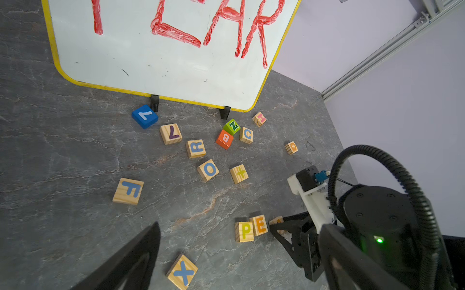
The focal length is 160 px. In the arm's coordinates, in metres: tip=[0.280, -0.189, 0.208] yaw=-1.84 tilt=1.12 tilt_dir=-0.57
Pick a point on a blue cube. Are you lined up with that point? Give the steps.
Blue cube: pixel (144, 116)
Where the gripper would land if lowered vertically: (163, 246)
Gap right in the image ≈ -0.076 m
Gap up in the image ≈ 0.181 m
Image right, in the arm's axes = (cos(yaw), sin(yaw)) = (cos(-1.84), sin(-1.84)) = (-0.266, -0.964)
Image up, in the arm's axes = (-sin(yaw), cos(yaw)) = (0.964, -0.266)
Move = gap right × image right + gap up × image up = -0.076 × (-0.266, -0.964) + 0.181 × (0.964, -0.266) = (0.195, 0.025) m
Goal = tip + move = (0.280, -0.189) + (0.195, 0.025) = (0.475, -0.164) m
Distance to move = √(0.195² + 0.025²) = 0.197 m
Lined up (within 0.02 m)? 0.197 ≥ 0.02, so no
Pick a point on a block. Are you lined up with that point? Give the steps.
Block: pixel (128, 192)
Where the gripper would land if lowered vertically: (163, 246)
Gap right in the image ≈ -0.063 m
Gap up in the image ≈ 0.060 m
Image right, in the arm's axes = (cos(yaw), sin(yaw)) = (cos(-1.84), sin(-1.84)) = (-0.266, -0.964)
Image up, in the arm's axes = (-sin(yaw), cos(yaw)) = (0.964, -0.266)
Move = gap right × image right + gap up × image up = -0.063 × (-0.266, -0.964) + 0.060 × (0.964, -0.266) = (0.075, 0.045) m
Goal = tip + move = (0.280, -0.189) + (0.075, 0.045) = (0.355, -0.144) m
Distance to move = √(0.075² + 0.045²) = 0.087 m
Lined up (within 0.02 m)? 0.087 ≥ 0.02, so no
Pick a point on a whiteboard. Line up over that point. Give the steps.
Whiteboard: pixel (113, 56)
Where the gripper would land if lowered vertically: (163, 246)
Gap right in the image ≈ -0.137 m
Gap up in the image ≈ 0.229 m
Image right, in the arm's axes = (cos(yaw), sin(yaw)) = (cos(-1.84), sin(-1.84)) = (-0.266, -0.964)
Image up, in the arm's axes = (-sin(yaw), cos(yaw)) = (0.964, -0.266)
Move = gap right × image right + gap up × image up = -0.137 × (-0.266, -0.964) + 0.229 × (0.964, -0.266) = (0.257, 0.071) m
Goal = tip + move = (0.280, -0.189) + (0.257, 0.071) = (0.537, -0.118) m
Distance to move = √(0.257² + 0.071²) = 0.267 m
Lined up before moving (within 0.02 m)? 0.267 ≥ 0.02, so no
